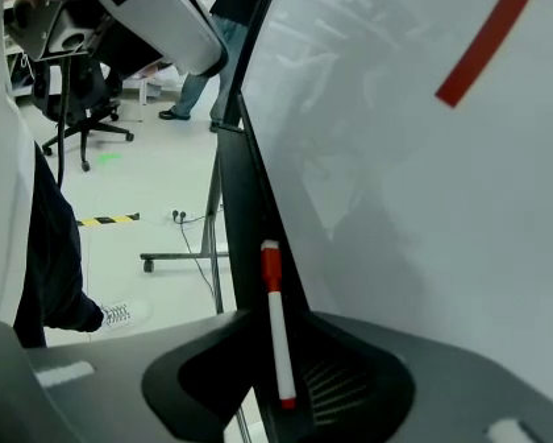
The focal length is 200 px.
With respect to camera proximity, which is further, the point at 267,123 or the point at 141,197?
the point at 141,197

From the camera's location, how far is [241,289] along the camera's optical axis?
0.462 ft

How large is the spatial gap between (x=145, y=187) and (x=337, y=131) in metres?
1.148

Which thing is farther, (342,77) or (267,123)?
(267,123)

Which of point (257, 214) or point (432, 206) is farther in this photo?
point (257, 214)

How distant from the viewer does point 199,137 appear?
1.339 meters

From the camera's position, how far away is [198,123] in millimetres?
1434

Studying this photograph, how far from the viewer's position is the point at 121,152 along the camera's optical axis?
40.41 inches

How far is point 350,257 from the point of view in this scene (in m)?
0.100

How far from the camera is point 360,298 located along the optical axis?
92 millimetres

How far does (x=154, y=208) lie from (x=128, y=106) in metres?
1.112

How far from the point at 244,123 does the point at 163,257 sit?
2.245 ft

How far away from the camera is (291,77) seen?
0.524 ft

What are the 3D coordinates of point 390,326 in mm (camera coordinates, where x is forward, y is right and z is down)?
(75, 50, 47)

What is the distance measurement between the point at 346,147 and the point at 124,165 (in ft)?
4.335

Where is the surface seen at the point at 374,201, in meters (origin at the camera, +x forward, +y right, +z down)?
(0.086, 0.046, -0.009)

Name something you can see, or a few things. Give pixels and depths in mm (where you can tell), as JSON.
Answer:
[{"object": "whiteboard marker", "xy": [275, 330]}, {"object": "dark metal tray", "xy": [246, 190], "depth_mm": 193}]

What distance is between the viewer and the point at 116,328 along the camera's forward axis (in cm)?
58.6
